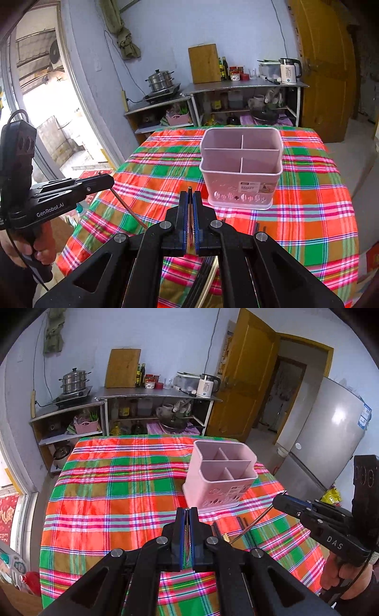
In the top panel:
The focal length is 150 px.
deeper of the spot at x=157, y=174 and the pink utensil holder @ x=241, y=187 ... the spot at x=157, y=174
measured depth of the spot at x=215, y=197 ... 30.3 centimeters
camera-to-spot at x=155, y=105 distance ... 129.0 centimeters
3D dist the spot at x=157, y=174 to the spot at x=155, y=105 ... 103.5 centimeters
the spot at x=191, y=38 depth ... 119.7 centimeters
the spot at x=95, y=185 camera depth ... 15.0 centimeters
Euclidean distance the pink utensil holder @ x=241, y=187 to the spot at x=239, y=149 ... 6.8 centimeters
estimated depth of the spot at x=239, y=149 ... 25.3 centimeters
